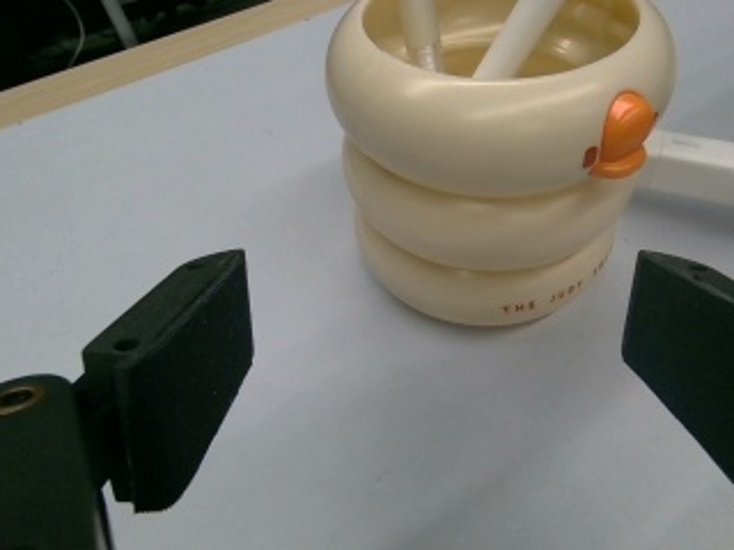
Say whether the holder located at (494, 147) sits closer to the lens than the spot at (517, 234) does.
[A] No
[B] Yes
B
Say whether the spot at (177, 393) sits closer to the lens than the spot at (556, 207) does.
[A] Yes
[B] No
A
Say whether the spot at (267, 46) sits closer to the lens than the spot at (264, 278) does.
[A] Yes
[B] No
B
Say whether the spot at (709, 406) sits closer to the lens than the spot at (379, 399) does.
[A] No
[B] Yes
B
